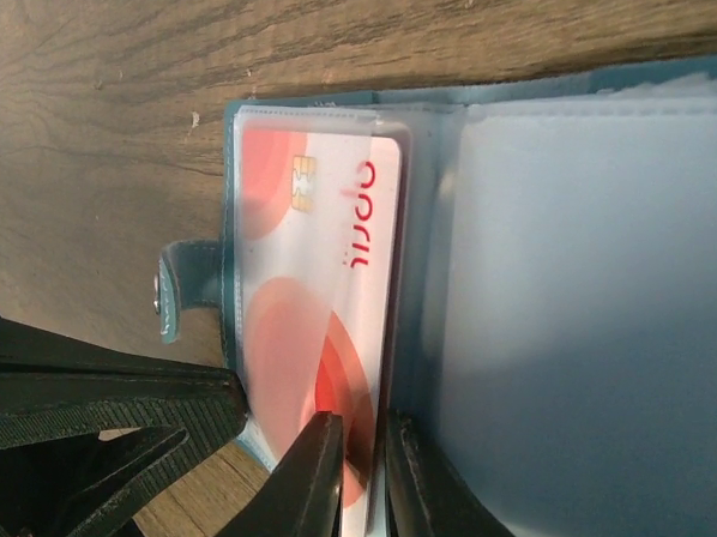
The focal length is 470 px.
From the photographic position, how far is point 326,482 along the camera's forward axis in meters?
0.071

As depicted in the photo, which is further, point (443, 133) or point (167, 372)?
point (167, 372)

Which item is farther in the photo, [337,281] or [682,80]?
[337,281]

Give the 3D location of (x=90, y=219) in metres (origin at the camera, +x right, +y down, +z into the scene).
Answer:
(-0.138, -0.025, 0.239)

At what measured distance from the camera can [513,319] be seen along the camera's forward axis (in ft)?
0.247

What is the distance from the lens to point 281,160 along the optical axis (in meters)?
0.105

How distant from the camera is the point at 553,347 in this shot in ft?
0.234

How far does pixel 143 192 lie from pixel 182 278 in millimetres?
81

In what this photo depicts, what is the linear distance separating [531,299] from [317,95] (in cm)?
7.1

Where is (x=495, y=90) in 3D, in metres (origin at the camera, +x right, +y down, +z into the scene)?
(0.023, -0.030, 0.080)

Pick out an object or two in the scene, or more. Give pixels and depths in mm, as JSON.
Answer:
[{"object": "credit card", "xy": [317, 273], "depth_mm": 99}]

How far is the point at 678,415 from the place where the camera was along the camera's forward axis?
61 millimetres

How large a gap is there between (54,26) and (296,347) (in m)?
0.256

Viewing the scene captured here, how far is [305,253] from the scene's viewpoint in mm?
102

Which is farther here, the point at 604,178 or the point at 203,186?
the point at 203,186

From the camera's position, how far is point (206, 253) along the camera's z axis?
13.4 centimetres

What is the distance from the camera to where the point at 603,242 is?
0.065m
